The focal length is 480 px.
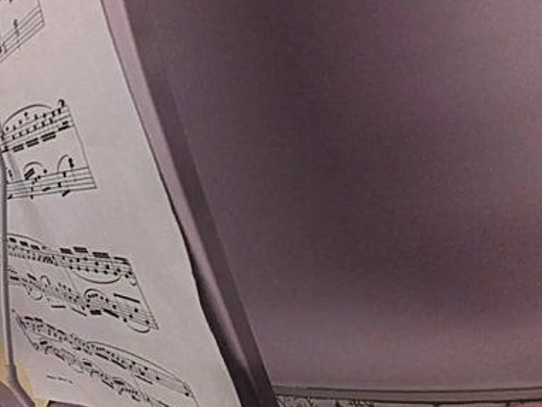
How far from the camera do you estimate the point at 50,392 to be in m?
0.231

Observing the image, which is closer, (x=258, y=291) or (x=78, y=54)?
(x=78, y=54)

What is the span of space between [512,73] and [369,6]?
176 mm

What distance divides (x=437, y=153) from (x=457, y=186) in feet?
0.157

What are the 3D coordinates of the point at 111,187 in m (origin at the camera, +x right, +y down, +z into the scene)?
(-0.042, -0.004, 0.123)

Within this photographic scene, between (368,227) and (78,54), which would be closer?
(78,54)

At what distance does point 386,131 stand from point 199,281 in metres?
0.483

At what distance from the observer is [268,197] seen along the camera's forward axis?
0.685m

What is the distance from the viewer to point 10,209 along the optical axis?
0.163 meters

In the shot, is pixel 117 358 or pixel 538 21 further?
pixel 538 21

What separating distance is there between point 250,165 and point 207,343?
55.3 centimetres

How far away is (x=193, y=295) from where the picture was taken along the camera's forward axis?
0.124 metres

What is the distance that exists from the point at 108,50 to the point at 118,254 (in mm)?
58

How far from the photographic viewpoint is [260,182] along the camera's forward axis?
0.680 metres

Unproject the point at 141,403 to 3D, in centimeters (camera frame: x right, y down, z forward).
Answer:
(-5.0, 7.8, 17.2)

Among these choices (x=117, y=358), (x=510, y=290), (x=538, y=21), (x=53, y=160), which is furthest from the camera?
(x=510, y=290)

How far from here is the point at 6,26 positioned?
123mm

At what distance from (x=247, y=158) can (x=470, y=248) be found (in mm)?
325

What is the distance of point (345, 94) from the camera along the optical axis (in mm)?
567

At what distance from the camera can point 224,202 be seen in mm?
723

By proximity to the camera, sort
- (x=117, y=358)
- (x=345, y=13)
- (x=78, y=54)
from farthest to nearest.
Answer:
(x=345, y=13)
(x=117, y=358)
(x=78, y=54)

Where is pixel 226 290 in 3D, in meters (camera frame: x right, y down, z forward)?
(-0.012, 0.022, 0.123)

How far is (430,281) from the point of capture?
24.85 inches
